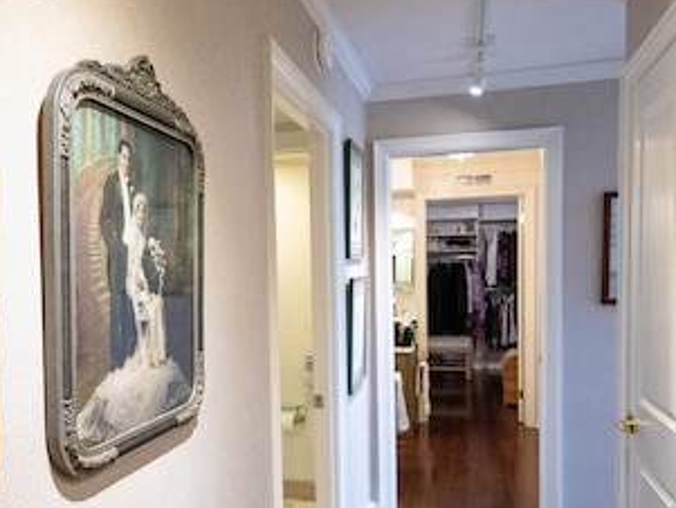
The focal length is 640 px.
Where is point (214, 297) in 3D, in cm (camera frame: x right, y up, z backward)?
(-29, -10, -145)

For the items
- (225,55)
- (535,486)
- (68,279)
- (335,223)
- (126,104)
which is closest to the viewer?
(68,279)

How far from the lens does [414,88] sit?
12.1 feet

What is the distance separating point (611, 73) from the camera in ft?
11.6

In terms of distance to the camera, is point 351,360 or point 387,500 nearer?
point 351,360

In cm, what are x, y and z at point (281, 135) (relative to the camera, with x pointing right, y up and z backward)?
(-33, 64, -357)

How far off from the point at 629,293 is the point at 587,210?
1221 millimetres

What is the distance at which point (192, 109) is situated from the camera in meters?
1.38

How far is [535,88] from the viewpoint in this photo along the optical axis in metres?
3.59

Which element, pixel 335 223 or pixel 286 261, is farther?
pixel 286 261

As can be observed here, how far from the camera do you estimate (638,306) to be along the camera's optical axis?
229 cm

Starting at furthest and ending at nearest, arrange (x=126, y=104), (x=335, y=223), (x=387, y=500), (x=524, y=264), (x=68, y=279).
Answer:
1. (x=524, y=264)
2. (x=387, y=500)
3. (x=335, y=223)
4. (x=126, y=104)
5. (x=68, y=279)

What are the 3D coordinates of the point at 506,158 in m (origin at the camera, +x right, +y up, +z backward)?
(1.51, 0.85, -6.10)

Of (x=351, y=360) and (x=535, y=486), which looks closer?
(x=351, y=360)

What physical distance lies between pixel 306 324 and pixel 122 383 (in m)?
3.03

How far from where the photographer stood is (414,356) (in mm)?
5999

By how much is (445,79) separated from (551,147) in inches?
26.4

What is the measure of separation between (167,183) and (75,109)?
11.5 inches

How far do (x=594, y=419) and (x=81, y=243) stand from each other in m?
3.26

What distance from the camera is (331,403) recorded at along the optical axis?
2.69 m

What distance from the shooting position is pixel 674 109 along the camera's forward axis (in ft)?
6.46

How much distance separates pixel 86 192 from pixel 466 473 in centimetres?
425

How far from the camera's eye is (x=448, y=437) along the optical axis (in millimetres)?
5581
